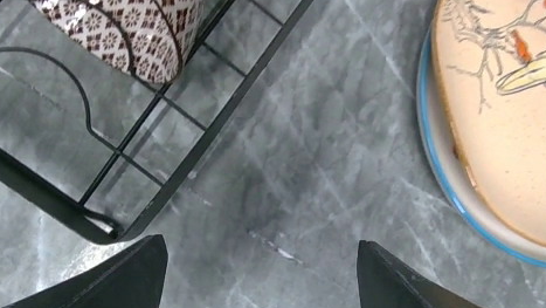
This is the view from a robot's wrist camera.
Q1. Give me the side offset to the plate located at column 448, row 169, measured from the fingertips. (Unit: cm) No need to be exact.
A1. right by 10 cm

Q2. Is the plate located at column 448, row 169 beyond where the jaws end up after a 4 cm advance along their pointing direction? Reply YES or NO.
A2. YES

